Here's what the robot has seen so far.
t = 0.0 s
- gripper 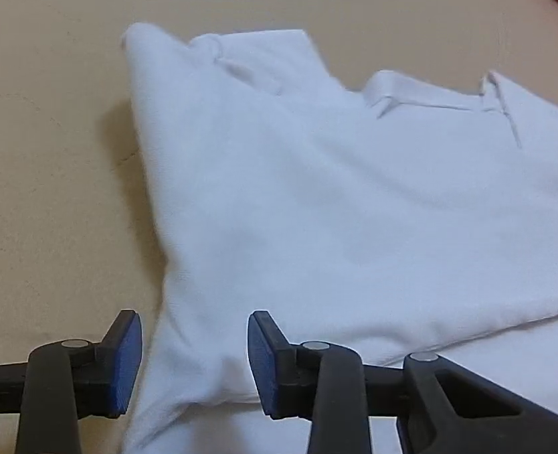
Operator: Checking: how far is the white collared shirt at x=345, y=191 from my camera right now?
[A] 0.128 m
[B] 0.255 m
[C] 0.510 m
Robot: [B] 0.255 m
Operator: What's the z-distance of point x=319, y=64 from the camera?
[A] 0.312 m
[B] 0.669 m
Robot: [A] 0.312 m
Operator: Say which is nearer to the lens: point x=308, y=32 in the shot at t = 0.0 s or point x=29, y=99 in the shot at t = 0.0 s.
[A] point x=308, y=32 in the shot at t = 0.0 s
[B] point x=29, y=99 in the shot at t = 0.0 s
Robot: [B] point x=29, y=99 in the shot at t = 0.0 s
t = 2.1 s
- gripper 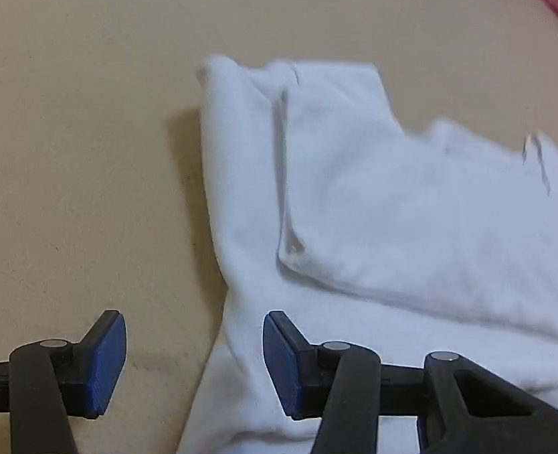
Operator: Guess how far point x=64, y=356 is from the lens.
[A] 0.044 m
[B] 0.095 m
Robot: [B] 0.095 m
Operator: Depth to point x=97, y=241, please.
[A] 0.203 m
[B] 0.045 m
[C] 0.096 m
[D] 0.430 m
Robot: [A] 0.203 m
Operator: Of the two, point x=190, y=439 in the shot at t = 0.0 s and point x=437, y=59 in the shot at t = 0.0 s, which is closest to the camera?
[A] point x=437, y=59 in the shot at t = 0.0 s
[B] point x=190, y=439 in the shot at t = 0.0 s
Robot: [B] point x=190, y=439 in the shot at t = 0.0 s
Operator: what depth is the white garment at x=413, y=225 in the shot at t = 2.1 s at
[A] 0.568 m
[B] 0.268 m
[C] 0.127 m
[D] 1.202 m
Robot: [B] 0.268 m
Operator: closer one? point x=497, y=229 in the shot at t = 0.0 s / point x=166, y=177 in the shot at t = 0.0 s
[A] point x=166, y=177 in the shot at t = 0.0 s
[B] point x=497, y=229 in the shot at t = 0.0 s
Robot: [A] point x=166, y=177 in the shot at t = 0.0 s
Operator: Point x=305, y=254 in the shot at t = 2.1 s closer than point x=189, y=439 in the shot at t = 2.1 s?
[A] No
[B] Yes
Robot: [A] No
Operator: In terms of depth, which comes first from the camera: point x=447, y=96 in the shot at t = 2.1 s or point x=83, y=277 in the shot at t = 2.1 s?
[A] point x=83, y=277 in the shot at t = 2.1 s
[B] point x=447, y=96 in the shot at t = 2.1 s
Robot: [A] point x=83, y=277 in the shot at t = 2.1 s
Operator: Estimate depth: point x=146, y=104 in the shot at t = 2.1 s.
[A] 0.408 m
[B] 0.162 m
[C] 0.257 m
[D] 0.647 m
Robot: [C] 0.257 m
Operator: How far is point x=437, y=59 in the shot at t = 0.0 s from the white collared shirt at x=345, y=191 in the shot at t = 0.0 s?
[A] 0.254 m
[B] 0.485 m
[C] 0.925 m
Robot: [A] 0.254 m
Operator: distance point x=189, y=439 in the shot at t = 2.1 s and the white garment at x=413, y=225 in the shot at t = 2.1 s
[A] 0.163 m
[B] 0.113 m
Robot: [A] 0.163 m
